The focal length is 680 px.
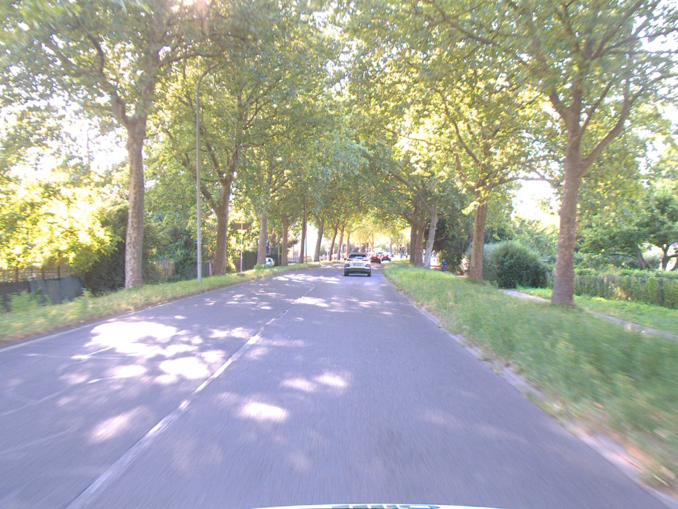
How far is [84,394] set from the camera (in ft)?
23.9

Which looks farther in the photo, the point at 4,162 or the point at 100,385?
the point at 4,162

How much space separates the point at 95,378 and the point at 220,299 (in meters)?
13.4

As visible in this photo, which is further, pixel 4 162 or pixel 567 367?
pixel 4 162

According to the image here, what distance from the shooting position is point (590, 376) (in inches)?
273

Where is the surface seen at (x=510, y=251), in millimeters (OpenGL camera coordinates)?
(12337, 201, -48962)

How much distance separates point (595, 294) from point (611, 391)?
33.5 m

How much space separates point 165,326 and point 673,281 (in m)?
27.3

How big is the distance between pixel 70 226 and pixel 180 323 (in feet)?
66.2

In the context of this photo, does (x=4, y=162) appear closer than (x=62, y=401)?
No

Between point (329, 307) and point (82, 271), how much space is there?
22782mm

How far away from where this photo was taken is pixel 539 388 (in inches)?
292

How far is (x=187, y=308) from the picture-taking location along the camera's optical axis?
1808 cm

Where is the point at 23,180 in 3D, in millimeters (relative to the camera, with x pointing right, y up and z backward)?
(-12559, 2810, -27436)

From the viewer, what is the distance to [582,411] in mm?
6377

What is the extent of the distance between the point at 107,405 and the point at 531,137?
956 inches

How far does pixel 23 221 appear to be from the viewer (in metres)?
28.0

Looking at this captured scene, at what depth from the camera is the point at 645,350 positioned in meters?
7.74

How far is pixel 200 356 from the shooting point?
9.93 meters

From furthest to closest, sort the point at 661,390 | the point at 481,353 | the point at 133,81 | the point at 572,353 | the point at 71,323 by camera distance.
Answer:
the point at 133,81, the point at 71,323, the point at 481,353, the point at 572,353, the point at 661,390

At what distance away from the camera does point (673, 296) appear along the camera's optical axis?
1289 inches

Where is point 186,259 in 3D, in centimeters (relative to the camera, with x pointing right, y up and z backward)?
(-1214, -37, -5477)

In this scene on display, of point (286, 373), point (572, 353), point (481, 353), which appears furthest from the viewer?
point (481, 353)
